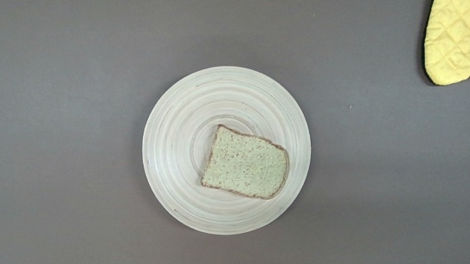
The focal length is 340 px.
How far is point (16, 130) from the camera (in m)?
0.64
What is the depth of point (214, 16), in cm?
61.1
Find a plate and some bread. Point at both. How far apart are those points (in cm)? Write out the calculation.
Plate: at (236, 97), depth: about 60.8 cm
Bread: at (247, 165), depth: about 61.0 cm
Gap in the image plane: about 12.6 cm
Depth gap = 61.0 - 60.8 = 0.2 cm
Straight-line distance = sqrt(gap in the image plane^2 + depth gap^2) = sqrt(12.6^2 + 0.2^2) = 12.6 cm
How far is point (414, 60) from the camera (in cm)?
61.5
